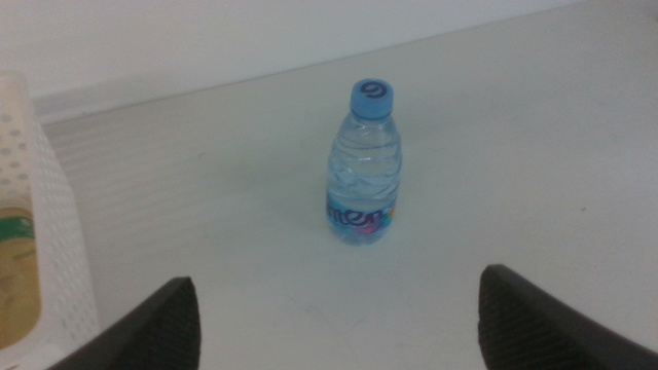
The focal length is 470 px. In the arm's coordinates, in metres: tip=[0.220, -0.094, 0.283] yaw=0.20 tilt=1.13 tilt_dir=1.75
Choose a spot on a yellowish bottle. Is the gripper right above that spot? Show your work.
Yellowish bottle: pixel (17, 271)
Where the gripper would land: below the image
Gap right in the image: about -0.247 m
Gap up in the image: about 0.153 m
Image right, in the arm's axes = (cos(yaw), sin(yaw)) = (cos(0.20), sin(0.20)) = (0.980, 0.199)
Image up, in the arm's axes = (-sin(yaw), cos(yaw)) = (-0.199, 0.980)
Move = gap right * image right + gap up * image up = -0.247 * (0.980, 0.199) + 0.153 * (-0.199, 0.980) = (-0.273, 0.101) m
Target = tip + move = (0.220, -0.094) + (-0.273, 0.101) = (-0.053, 0.007) m
Length of the move = sqrt((-0.273)^2 + 0.101^2) = 0.291 m
Lined up (within 0.02 m)? 0.291 >= 0.02, so no
